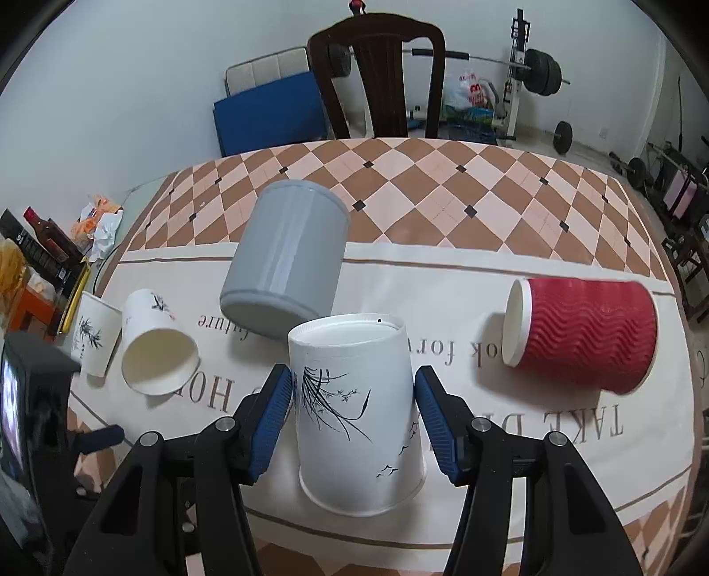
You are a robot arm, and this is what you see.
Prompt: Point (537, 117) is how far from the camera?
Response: 137 centimetres

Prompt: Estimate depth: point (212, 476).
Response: 5 centimetres

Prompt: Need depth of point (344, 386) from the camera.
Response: 9 centimetres

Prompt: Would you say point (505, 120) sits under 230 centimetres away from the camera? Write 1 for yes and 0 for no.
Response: 1

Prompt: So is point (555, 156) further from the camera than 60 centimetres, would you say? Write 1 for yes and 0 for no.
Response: 1

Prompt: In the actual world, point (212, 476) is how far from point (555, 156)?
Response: 240 centimetres

